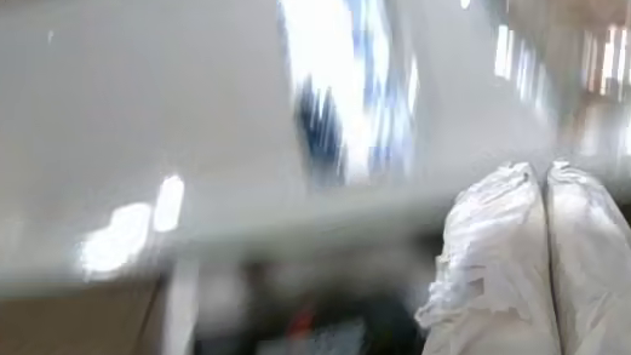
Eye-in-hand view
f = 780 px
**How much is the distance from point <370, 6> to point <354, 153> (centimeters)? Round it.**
12 centimeters

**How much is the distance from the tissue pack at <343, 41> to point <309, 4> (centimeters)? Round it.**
4 centimeters

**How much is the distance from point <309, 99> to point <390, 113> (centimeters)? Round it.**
7 centimeters

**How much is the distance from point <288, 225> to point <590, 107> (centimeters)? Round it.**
26 centimeters

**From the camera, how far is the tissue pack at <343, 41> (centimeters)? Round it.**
65 centimeters

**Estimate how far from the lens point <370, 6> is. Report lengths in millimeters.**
641 millimeters

